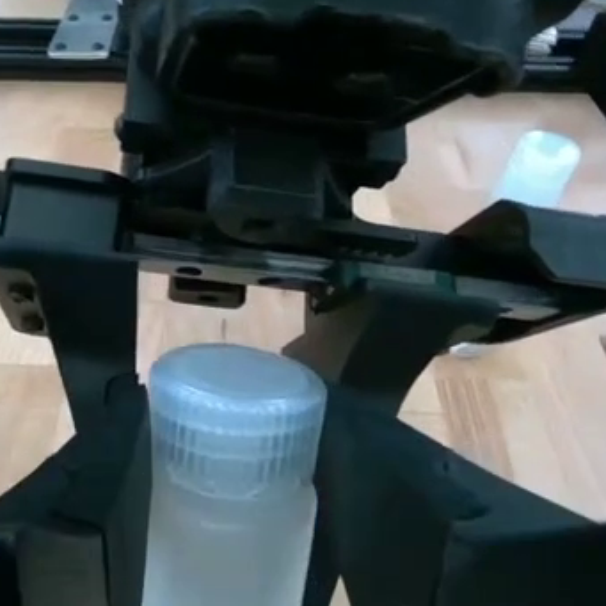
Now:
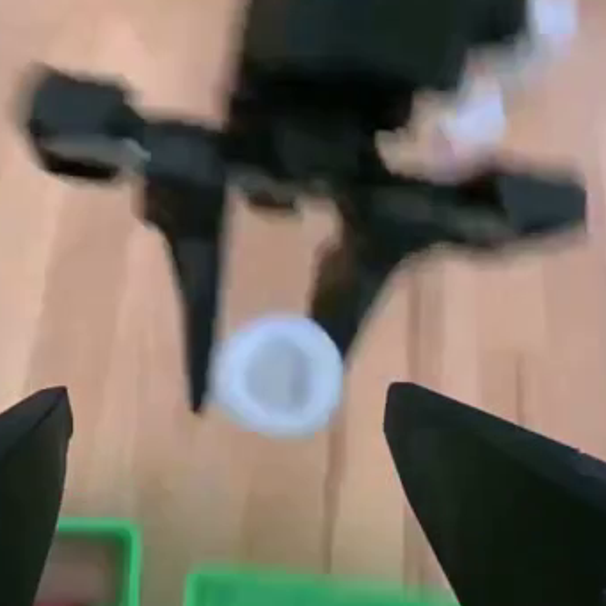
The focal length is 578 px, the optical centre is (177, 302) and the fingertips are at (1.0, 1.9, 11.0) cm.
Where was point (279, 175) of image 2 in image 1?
[214, 240]
